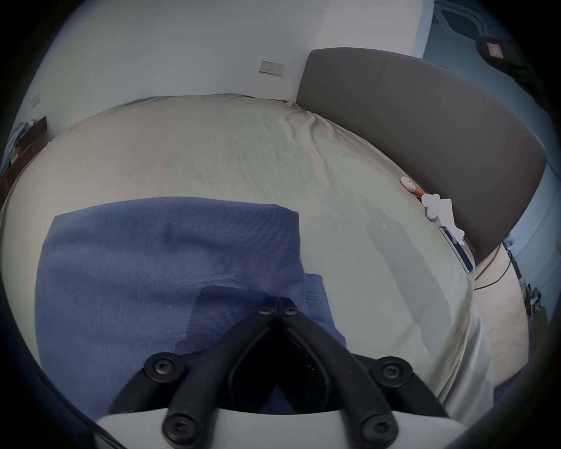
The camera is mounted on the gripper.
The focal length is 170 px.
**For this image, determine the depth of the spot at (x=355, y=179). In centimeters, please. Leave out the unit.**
31.2

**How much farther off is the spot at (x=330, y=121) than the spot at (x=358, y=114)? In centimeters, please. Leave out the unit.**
17.9

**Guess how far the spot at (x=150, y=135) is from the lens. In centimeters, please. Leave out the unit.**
26.9

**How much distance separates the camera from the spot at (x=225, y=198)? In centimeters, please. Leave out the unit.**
18.5

